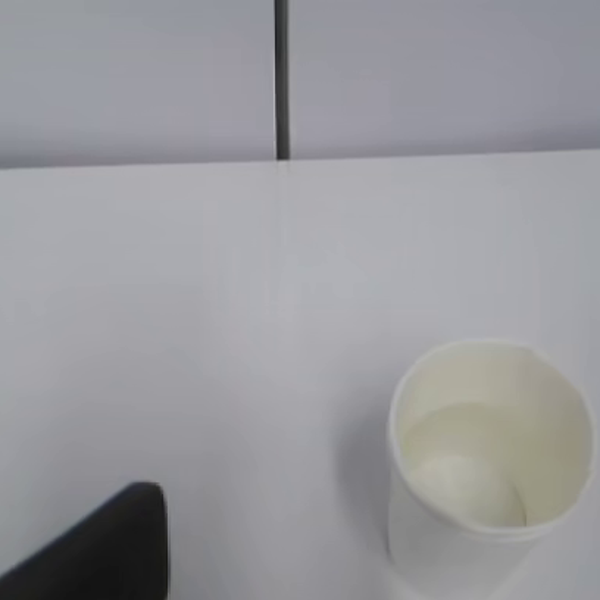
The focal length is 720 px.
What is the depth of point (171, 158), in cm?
45.5
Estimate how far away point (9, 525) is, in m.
0.289
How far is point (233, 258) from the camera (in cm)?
39.7
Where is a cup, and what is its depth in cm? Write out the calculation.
Position in the image: (474, 396)
Endpoints: (490, 341), (490, 593)
Span in pixels = 593 - 341 = 252 px
Physical span ≈ 9.6 cm
Distance = focal length · physical span / span in pixels = 720 · 9.6 / 252 = 27.4 cm
